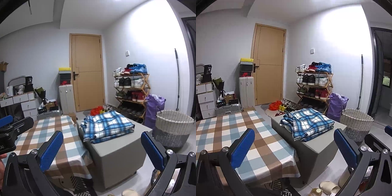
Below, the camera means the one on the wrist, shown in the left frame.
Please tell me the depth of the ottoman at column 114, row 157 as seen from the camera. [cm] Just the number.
34.5

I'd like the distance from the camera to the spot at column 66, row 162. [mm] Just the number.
336

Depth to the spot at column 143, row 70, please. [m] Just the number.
1.153

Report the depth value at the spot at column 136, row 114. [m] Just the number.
1.232

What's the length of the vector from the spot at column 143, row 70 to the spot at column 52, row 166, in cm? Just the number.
138.7

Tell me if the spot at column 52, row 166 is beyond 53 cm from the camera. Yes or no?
no

